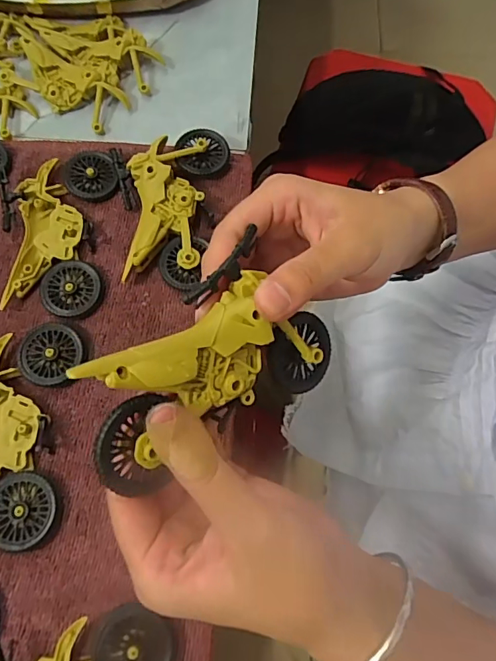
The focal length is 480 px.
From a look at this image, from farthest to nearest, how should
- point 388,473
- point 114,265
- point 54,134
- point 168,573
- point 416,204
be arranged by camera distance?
point 388,473
point 54,134
point 114,265
point 416,204
point 168,573

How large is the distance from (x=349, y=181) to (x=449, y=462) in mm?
449

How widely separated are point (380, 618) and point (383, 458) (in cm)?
18.3

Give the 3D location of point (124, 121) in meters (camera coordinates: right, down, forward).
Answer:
(-0.095, -0.163, 0.345)

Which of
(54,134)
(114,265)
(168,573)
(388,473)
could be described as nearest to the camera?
(168,573)

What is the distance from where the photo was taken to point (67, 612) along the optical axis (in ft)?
0.832

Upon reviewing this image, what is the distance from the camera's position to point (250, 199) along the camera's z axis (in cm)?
21.7

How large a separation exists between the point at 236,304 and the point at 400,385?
0.737 feet

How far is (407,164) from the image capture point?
62.0 centimetres

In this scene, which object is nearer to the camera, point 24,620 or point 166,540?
point 166,540

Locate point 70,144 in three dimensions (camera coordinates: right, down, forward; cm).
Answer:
(-13.0, -13.9, 32.9)

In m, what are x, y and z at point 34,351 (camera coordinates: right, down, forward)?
(-0.126, 0.010, 0.280)

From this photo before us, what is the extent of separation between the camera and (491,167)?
1.002 feet

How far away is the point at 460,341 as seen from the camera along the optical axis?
1.211 ft

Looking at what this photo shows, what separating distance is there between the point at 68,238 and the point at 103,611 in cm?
21.0

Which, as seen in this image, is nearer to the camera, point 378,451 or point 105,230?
point 105,230

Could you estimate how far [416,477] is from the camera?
1.158 ft

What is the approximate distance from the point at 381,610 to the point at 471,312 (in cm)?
24.8

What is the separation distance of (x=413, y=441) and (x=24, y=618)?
0.859ft

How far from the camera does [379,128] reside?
0.631 m

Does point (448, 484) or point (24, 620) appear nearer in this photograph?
point (24, 620)

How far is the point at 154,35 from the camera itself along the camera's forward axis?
0.367 meters

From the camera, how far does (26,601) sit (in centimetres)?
25.4
